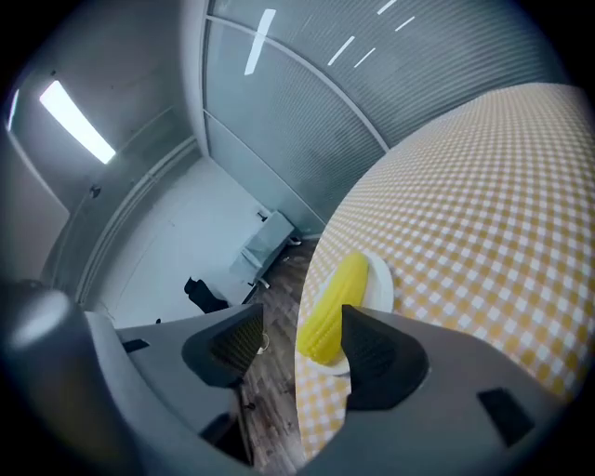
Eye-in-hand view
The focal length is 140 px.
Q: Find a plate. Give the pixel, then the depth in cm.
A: column 378, row 282, 16.8 cm
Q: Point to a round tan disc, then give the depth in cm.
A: I can't see the round tan disc here.
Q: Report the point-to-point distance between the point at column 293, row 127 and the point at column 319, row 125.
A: 23.6 cm
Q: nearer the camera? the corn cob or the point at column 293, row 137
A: The corn cob, I think.
